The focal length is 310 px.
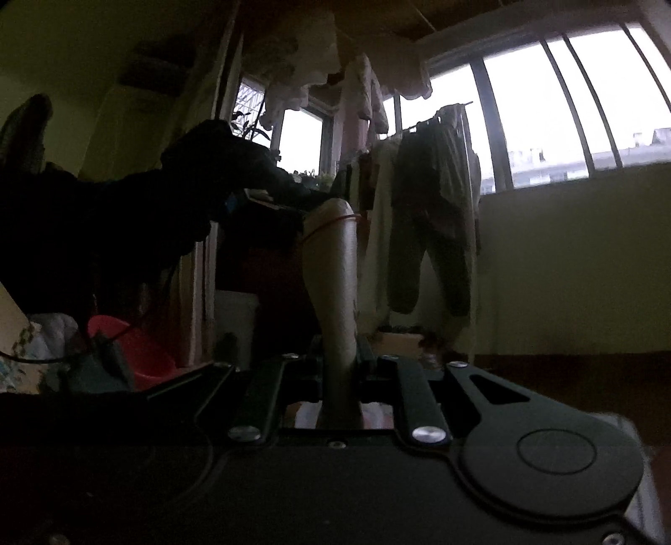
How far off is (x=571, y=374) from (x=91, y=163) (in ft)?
8.118

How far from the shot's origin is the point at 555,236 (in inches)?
53.53

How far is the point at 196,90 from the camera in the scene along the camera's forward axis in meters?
1.173

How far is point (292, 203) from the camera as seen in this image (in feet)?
0.732

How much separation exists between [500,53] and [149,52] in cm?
244.8

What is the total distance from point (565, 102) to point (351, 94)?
1.399 metres

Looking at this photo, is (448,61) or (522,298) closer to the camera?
(522,298)

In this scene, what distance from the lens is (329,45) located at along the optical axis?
4.769 ft

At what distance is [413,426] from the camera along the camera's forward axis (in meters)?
0.057

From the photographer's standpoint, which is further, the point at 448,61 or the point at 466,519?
the point at 448,61

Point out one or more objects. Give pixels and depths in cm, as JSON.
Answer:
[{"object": "bag", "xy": [334, 268], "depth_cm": 12.5}, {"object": "red basin", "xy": [138, 348], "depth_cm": 87.0}]

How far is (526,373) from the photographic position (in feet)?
4.238

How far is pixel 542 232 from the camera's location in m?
1.418

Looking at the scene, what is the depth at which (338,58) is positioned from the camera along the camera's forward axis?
1.470 m

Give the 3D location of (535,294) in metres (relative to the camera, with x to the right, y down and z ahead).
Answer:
(1.044, 0.122, 1.402)

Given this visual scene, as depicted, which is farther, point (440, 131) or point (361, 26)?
point (361, 26)

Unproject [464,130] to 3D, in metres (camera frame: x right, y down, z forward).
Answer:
(0.623, -0.688, 1.327)

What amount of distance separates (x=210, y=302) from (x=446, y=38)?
2.609 m
